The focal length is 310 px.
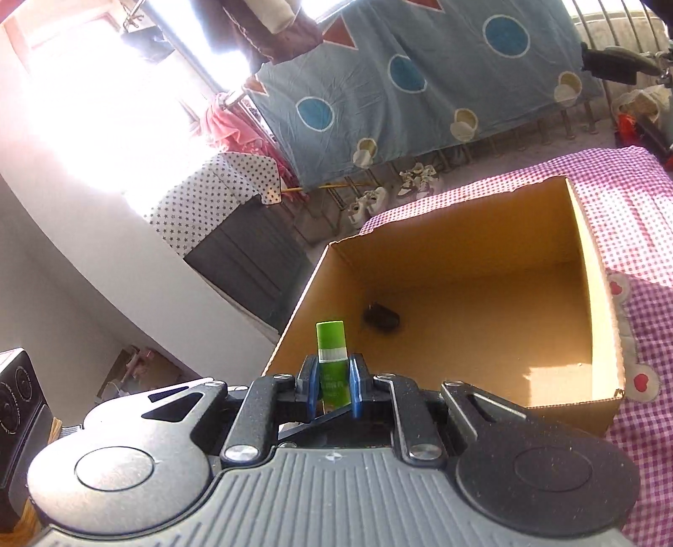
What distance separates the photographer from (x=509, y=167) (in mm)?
1203

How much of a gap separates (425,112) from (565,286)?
1.300 m

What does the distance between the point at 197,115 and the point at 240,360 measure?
1.654 m

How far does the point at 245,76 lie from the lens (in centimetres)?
142.8

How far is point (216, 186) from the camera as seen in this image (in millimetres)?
1133

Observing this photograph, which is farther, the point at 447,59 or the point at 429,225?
the point at 447,59

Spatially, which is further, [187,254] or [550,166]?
[187,254]

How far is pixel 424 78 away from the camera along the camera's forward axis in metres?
1.135

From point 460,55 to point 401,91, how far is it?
33.8 centimetres

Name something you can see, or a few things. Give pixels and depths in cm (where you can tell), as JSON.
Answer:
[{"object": "box", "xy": [463, 235], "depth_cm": 31.4}, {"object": "pink checked cloth", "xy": [631, 219]}, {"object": "green glue-stick tube", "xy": [331, 341], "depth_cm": 13.2}]

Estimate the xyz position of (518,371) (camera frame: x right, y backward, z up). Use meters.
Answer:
(0.173, -0.251, -0.079)

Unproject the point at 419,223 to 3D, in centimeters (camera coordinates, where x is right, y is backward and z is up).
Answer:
(9.2, -32.8, 6.9)

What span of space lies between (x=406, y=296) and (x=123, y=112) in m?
2.048

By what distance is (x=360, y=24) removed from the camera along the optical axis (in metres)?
1.026

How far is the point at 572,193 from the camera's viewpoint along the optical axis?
0.205m

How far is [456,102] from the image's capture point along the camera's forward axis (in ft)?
3.843

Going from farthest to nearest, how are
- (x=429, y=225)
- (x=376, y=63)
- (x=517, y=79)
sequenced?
(x=376, y=63) > (x=517, y=79) > (x=429, y=225)

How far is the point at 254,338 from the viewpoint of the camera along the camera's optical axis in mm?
1147
